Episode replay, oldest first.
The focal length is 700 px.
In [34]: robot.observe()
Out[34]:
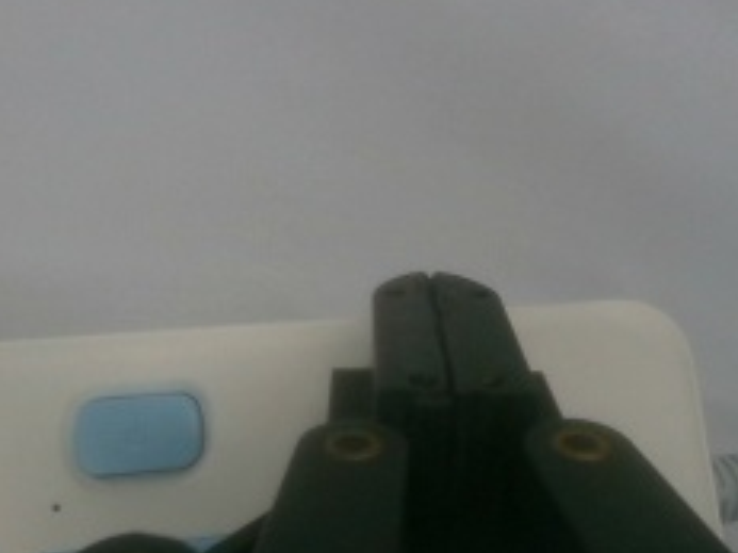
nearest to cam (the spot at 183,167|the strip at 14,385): the strip at 14,385
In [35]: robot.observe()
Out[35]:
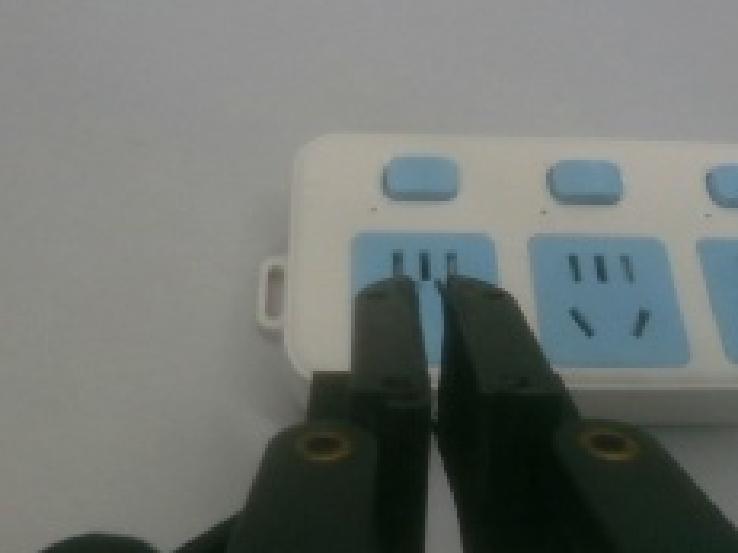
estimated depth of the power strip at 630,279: 0.164 m
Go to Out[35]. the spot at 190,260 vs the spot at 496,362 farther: the spot at 190,260
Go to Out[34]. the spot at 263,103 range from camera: 0.149 m
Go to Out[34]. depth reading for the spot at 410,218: 0.149 m
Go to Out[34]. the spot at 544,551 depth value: 0.067 m
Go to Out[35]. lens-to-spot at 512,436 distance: 0.075 m
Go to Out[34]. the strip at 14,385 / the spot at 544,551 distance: 0.079 m
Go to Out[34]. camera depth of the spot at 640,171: 0.160 m
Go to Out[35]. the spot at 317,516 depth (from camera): 0.060 m
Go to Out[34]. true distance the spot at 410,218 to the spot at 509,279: 0.025 m
